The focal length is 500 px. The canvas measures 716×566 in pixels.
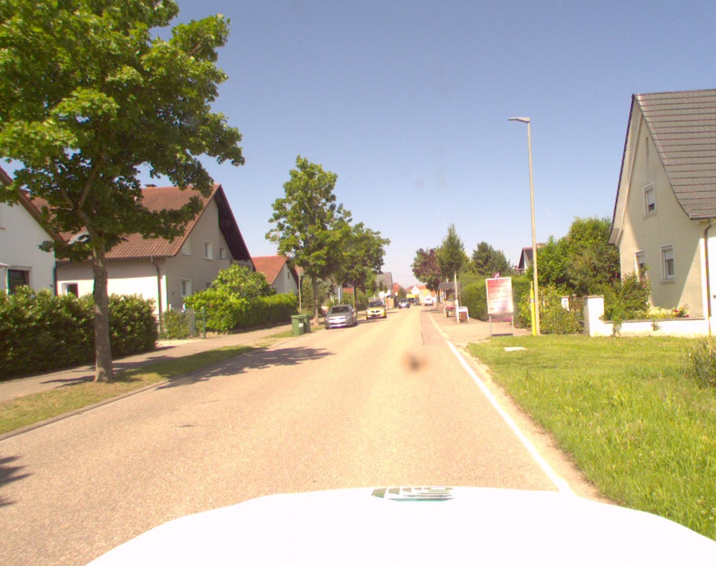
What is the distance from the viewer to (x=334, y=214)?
117ft

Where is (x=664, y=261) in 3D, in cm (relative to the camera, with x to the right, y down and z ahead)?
(1268, -85, 1954)

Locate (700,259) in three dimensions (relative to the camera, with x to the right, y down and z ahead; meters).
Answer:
(12.20, -0.82, 16.68)

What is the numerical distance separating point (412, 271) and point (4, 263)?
35.7 metres

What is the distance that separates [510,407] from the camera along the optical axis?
267 inches

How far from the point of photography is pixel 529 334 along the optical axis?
56.3ft

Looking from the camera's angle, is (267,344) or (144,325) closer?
(144,325)

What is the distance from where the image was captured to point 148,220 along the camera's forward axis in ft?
41.4

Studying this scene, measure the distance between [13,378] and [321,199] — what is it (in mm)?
23967

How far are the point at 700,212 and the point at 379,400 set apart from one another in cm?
1511

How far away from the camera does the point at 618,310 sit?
17492mm

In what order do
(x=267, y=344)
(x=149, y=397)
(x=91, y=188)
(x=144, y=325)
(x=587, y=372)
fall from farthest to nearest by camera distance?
(x=267, y=344), (x=144, y=325), (x=91, y=188), (x=149, y=397), (x=587, y=372)

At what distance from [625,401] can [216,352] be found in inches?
588

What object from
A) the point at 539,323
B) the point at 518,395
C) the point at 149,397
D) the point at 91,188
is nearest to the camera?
the point at 518,395

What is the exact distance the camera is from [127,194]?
14.0 metres

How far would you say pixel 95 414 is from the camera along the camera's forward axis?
27.8 ft

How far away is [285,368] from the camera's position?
12.3 metres

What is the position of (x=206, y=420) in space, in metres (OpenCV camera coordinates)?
(-2.02, 1.86, 7.01)

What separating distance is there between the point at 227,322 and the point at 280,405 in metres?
22.5

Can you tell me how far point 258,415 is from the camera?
7014 millimetres

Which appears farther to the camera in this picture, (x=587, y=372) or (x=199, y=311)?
(x=199, y=311)

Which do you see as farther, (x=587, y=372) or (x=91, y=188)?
(x=91, y=188)

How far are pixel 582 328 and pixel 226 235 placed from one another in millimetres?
28784
